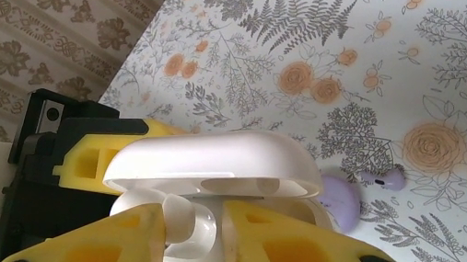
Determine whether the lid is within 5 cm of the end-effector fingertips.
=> yep
